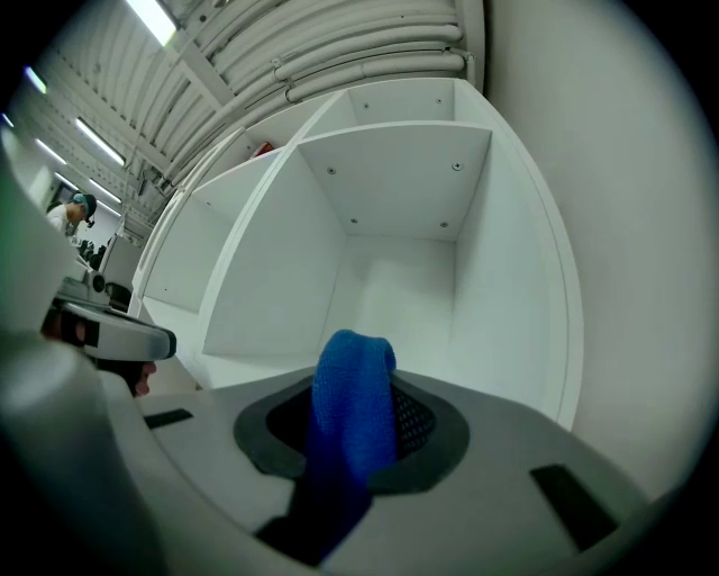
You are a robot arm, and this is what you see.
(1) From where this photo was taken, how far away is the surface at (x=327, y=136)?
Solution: 0.182 meters
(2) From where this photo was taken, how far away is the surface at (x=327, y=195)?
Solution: 0.295 meters
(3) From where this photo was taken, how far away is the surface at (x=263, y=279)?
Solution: 0.194 meters
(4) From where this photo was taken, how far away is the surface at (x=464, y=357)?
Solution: 0.203 meters
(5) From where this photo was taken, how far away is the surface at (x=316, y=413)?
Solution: 0.065 meters
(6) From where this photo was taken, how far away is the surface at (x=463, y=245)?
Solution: 0.274 meters
